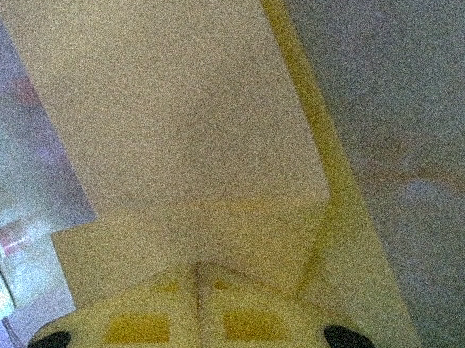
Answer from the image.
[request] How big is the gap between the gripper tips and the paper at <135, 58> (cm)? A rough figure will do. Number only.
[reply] 5
